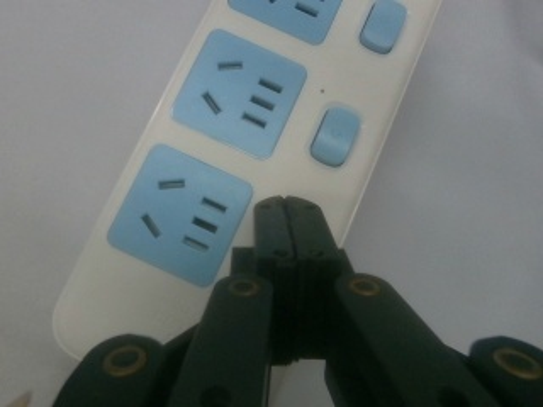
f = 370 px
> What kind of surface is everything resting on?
A plain, pale greyish surface
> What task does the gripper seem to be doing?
It seems to be reaching toward the power strip, perhaps to press a switch or handle the strip.
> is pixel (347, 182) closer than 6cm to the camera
no
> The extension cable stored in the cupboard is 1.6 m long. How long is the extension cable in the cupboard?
1.6 m
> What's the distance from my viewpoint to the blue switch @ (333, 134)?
11.0cm or so.
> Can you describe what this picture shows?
A dark gripper is held over a white power strip with light blue socket panels and blue switches, lying on a pale surface.
